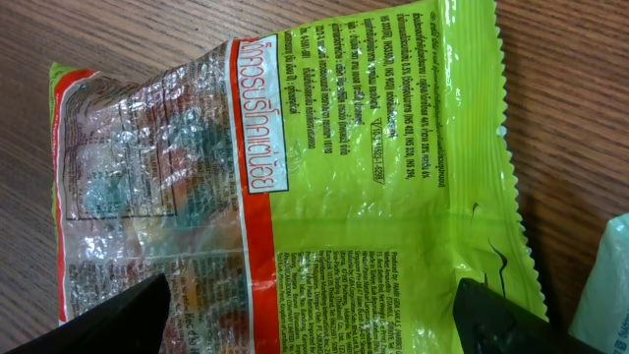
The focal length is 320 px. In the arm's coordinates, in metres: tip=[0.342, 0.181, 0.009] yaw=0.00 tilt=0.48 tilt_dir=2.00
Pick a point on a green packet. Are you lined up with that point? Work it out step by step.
Green packet: pixel (287, 176)
Going straight down, the gripper lands at: (310, 293)
Offset right in the image ≈ -0.005 m
Offset up in the image ≈ 0.034 m
Image right, in the arm's axes = (cos(yaw), sin(yaw)) = (cos(0.00), sin(0.00)) = (1.000, 0.000)
Image up, in the arm's axes = (-sin(yaw), cos(yaw)) = (0.000, 1.000)
Move = offset right · image right + offset up · image up = -0.005 · (1.000, 0.000) + 0.034 · (0.000, 1.000) = (-0.005, 0.034) m
New position = tip + move = (0.342, 0.181) + (-0.005, 0.034) = (0.337, 0.215) m
Length of the move = √((-0.005)² + 0.034²) = 0.034 m
Lined up (within 0.02 m)? 0.034 ≥ 0.02, so no
